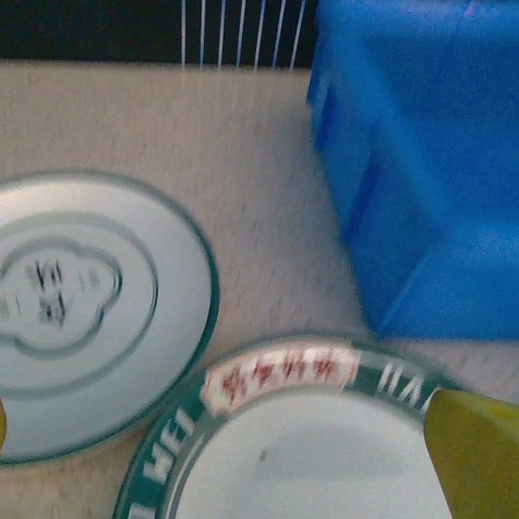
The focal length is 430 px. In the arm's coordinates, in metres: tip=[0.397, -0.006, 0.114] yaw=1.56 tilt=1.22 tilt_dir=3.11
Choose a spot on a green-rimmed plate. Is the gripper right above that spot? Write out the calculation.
Green-rimmed plate: at (316, 443)
Where the gripper would land: (197, 513)
Offset right in the picture ≈ 0.052 m
Offset up in the picture ≈ 0.029 m
Picture right, in the arm's axes = (cos(yaw), sin(yaw)) = (cos(1.56), sin(1.56)) = (0.011, 1.000)
Picture up, in the arm's axes = (-sin(yaw), cos(yaw)) = (-1.000, 0.011)
Move = offset right × picture right + offset up × picture up = 0.052 × (0.011, 1.000) + 0.029 × (-1.000, 0.011) = (-0.028, 0.052) m
New position = tip + move = (0.397, -0.006) + (-0.028, 0.052) = (0.369, 0.046) m
Length of the move = √((-0.028)² + 0.052²) = 0.059 m
Lined up (within 0.02 m)? 0.059 ≥ 0.02, so no
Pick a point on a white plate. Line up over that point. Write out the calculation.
White plate: at (39, 312)
Where the gripper would land: (197, 513)
Offset right in the picture ≈ -0.088 m
Offset up in the picture ≈ 0.094 m
Picture right, in the arm's axes = (cos(yaw), sin(yaw)) = (cos(1.56), sin(1.56)) = (0.011, 1.000)
Picture up, in the arm's axes = (-sin(yaw), cos(yaw)) = (-1.000, 0.011)
Move = offset right × picture right + offset up × picture up = -0.088 × (0.011, 1.000) + 0.094 × (-1.000, 0.011) = (-0.095, -0.087) m
New position = tip + move = (0.397, -0.006) + (-0.095, -0.087) = (0.302, -0.093) m
Length of the move = √((-0.095)² + (-0.087)²) = 0.129 m
Already lined up (within 0.02 m)? 0.129 ≥ 0.02, so no
